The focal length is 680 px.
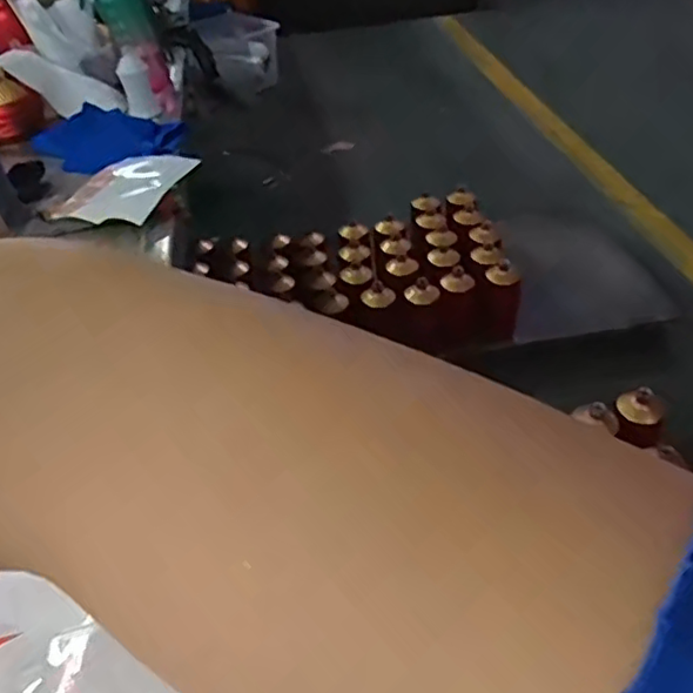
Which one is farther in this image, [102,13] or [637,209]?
[637,209]

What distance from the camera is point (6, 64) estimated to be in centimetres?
129.9

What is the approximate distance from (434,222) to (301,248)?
35.6 centimetres

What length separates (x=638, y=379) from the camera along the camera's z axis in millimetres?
1626

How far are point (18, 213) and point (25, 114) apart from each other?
0.391 metres

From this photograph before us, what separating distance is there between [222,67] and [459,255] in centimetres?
127.2

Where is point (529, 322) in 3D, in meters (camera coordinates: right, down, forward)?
(0.493, -0.065, 1.843)

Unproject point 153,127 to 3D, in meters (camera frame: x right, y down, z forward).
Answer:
(-0.328, -0.371, 1.157)

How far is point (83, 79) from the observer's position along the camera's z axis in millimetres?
1308

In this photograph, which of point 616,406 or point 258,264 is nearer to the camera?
point 616,406

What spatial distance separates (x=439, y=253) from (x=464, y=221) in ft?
0.618

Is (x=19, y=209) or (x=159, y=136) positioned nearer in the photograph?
(x=19, y=209)

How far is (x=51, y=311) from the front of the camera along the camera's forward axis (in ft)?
0.450

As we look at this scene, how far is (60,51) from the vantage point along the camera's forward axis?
4.277ft

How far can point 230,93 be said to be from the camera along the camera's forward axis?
247.1 centimetres

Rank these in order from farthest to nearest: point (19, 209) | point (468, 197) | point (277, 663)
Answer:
point (468, 197)
point (19, 209)
point (277, 663)

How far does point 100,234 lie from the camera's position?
0.933m

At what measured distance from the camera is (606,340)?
1.634 metres

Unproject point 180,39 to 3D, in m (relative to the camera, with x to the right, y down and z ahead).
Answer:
(-0.382, -0.705, 1.567)

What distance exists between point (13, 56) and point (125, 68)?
0.828 ft

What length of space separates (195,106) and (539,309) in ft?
4.882

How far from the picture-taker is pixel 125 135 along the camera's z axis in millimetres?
1138

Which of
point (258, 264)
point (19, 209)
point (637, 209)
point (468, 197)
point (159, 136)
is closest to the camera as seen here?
point (19, 209)
